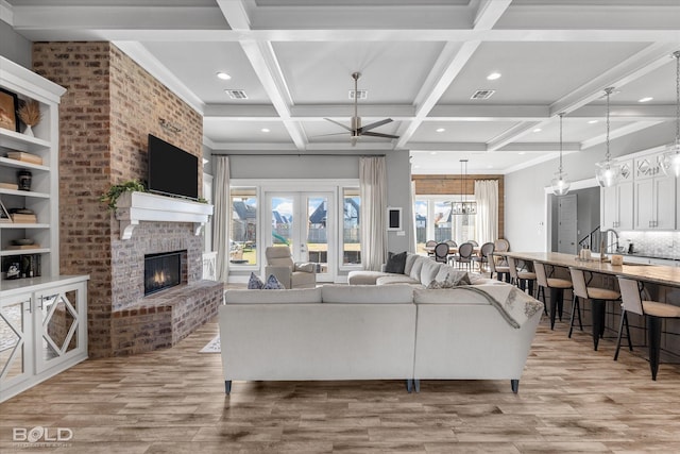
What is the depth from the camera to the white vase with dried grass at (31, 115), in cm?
334.9
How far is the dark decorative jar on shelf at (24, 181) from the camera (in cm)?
333.4
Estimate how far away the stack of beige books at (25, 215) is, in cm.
328.9
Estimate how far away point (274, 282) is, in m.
3.138
